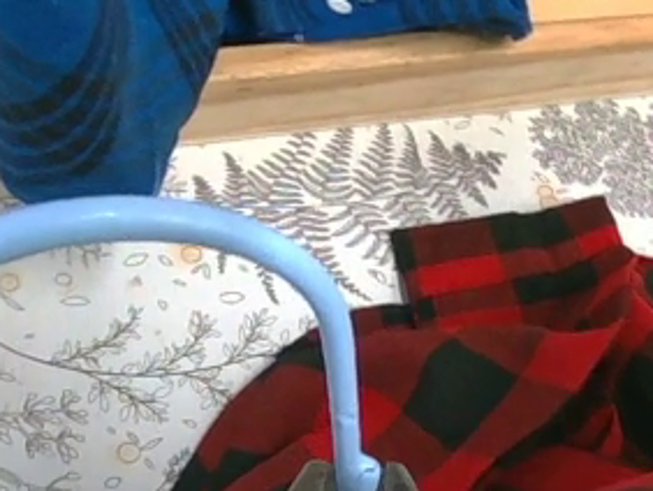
Work out how far pixel 614,68 is from the camera's viewpoint. Reply in plain English. In this image, the depth of pixel 614,68 is roughly 0.464 m.
Work out how far pixel 501,313 is from the camera's viewpoint. Reply in plain English. In this image, the depth of pixel 501,313 is roughly 0.399 m.
Work out how far pixel 519,193 is from the camera's viewpoint. Reply in plain English. In this image, the depth of pixel 519,193 is roughly 0.457 m.
Work out how far pixel 114,429 is from the camera's viewpoint. Reply in plain English. In this image, the depth of pixel 114,429 is roughly 0.370 m.
Work out how far pixel 533,248 is from the camera's viewpoint. Reply in plain English. In this image, the depth of pixel 533,248 is roughly 0.418 m.
